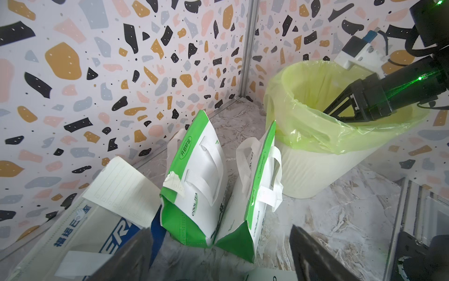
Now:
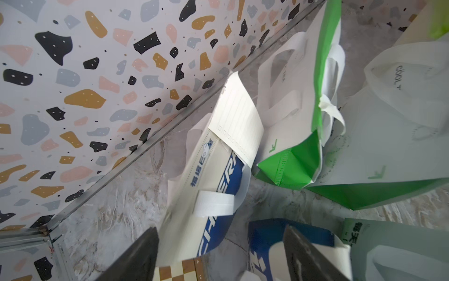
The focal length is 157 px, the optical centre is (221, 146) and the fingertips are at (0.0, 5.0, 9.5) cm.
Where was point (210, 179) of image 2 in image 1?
[88, 240]
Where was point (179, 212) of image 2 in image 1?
[36, 272]
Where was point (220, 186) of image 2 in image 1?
[107, 247]
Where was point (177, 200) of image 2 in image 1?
[31, 260]
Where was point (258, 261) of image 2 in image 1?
out of view
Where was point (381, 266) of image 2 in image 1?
out of view
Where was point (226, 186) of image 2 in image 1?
[117, 247]
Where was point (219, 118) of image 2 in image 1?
[97, 189]
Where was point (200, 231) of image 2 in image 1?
out of view
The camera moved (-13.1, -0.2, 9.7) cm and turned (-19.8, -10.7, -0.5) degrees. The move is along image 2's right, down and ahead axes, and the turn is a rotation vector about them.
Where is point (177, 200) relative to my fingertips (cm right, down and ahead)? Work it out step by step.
In image 1: (31, 260)
Lens distortion: small
With the camera's turn undone = (31, 260) rotated by (19.8, 10.7, 0.5) degrees = (109, 180)
Parallax in x = 109 - 177 = -68 px
Pixels from centre = 109 - 221 = -112 px
Depth = (focal length * move right - pixels from centre * move ahead) / parallax = (157 * (-13.1) - (-112) * 9.7) / (-68) = (-2056.7 - (-1086.4)) / (-68) = -970.3 / (-68) = 14.3 cm
Right of the camera ≈ -4.0 cm
Down from the camera ≈ 4.6 cm
From the fingertips = (right, down, depth) - fingertips = (-4.0, 4.6, 14.3) - (0.0, 5.0, 9.5) = (-4.0, -0.4, 4.8) cm
Would the fingertips close on that exact spot? no
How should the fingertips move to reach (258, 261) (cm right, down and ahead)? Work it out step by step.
In image 1: out of view, so can't triangulate
Depth ≈ 19.8 cm
Right of the camera ≈ 4.6 cm
Down from the camera ≈ 13.6 cm
From the fingertips = (right, down, depth) - fingertips = (4.6, 13.6, 19.8) - (0.0, 5.0, 9.5) = (4.6, 8.6, 10.3) cm
Would the fingertips close on that exact spot? no
